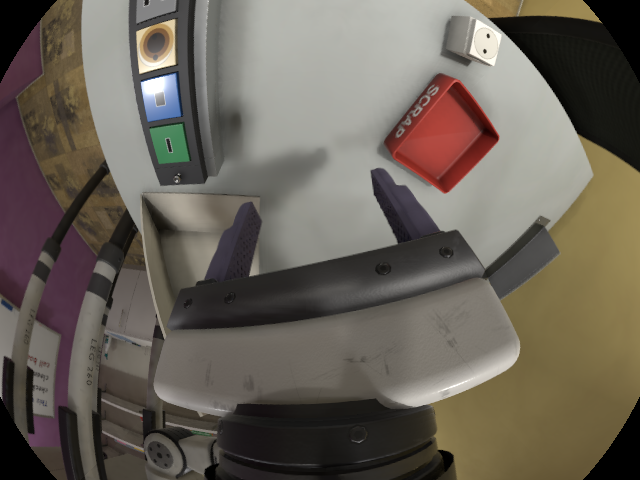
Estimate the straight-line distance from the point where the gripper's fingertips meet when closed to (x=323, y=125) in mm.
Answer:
117

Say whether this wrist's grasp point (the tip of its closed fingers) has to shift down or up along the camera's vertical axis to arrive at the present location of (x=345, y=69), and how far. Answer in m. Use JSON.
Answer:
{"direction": "up", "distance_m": 0.138}

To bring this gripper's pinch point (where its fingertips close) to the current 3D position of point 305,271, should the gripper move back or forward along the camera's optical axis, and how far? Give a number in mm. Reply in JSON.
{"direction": "back", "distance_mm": 82}

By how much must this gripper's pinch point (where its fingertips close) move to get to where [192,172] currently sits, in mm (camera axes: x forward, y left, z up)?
(37, 126, 38)

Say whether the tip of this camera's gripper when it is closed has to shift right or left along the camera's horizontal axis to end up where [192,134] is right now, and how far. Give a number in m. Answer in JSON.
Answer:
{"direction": "left", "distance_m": 0.111}

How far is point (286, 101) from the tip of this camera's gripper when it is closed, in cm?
12.2

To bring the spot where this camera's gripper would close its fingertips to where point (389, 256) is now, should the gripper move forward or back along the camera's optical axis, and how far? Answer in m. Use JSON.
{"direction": "back", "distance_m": 0.087}

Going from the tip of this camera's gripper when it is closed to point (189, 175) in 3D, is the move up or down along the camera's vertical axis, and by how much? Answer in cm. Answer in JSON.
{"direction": "up", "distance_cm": 3.6}

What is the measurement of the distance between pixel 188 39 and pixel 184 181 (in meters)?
0.144

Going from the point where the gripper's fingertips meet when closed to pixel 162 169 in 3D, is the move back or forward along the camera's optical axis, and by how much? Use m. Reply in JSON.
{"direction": "forward", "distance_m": 0.025}

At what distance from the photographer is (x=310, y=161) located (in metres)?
0.252

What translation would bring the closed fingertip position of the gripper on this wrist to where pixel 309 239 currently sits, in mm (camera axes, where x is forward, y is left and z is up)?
(224, 13, -30)

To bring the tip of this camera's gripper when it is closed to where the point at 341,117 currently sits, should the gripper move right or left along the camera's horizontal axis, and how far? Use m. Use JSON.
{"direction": "right", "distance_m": 0.029}

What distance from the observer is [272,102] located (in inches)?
7.36

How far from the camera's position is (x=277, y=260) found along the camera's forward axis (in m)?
0.415

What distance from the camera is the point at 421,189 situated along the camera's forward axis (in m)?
0.302

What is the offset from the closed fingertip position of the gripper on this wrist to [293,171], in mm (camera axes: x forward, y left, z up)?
(111, 28, 56)

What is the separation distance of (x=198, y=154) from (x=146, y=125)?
64 millimetres

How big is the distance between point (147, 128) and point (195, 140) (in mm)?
54

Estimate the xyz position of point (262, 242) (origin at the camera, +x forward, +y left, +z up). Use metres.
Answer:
(0.366, 0.101, -0.004)
